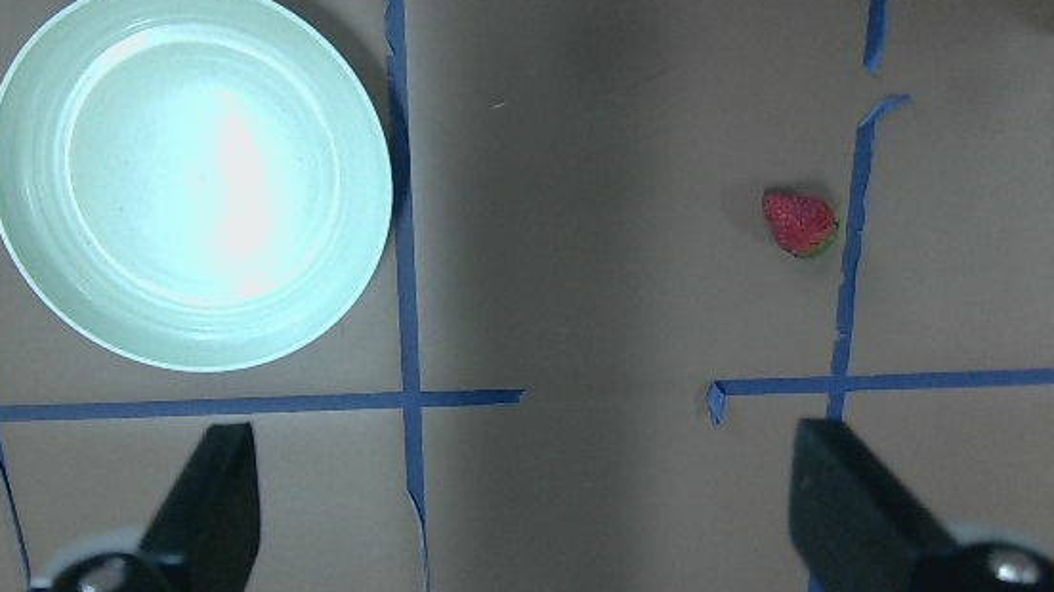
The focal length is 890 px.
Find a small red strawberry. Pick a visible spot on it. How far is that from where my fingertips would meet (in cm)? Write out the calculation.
Where the fingertips would meet: pixel (522, 444), depth ≈ 15.9 cm
Small red strawberry: pixel (801, 220), depth ≈ 45.0 cm
Forward = object depth - fingertip depth = 45.0 - 15.9 = 29.1 cm
Right of the fingertips ≈ 16.1 cm
Down from the fingertips ≈ -4.2 cm
Distance = sqrt(forward^2 + right^2 + down^2) = sqrt(29.1^2 + 16.1^2 + (-4.2)^2) = 33.5 cm
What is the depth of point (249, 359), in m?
0.47
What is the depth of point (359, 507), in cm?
52.3
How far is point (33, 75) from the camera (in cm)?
43.0
